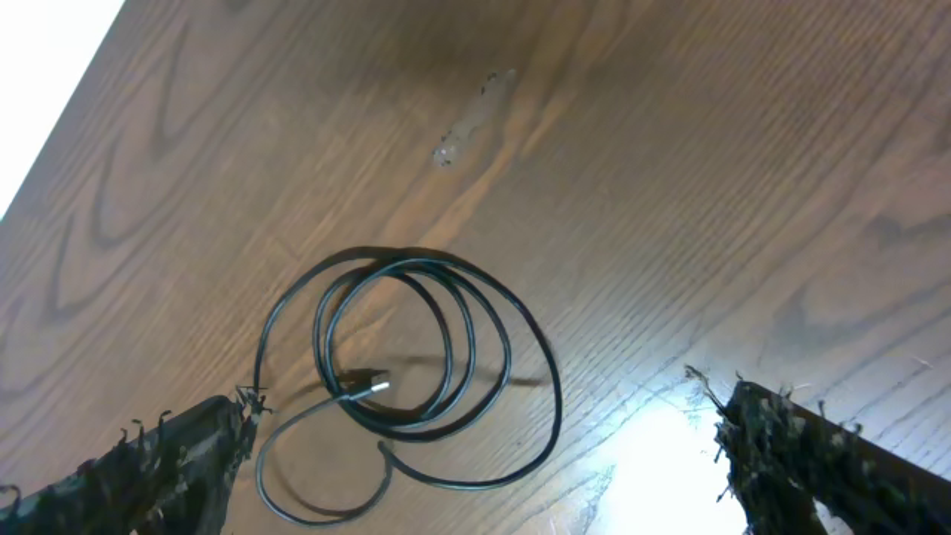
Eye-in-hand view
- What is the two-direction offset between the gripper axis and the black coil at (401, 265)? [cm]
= left 5.1 / down 7.3
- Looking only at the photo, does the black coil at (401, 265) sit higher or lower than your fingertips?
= higher
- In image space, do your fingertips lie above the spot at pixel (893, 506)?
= yes
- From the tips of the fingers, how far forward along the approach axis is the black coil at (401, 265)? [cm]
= 24.3
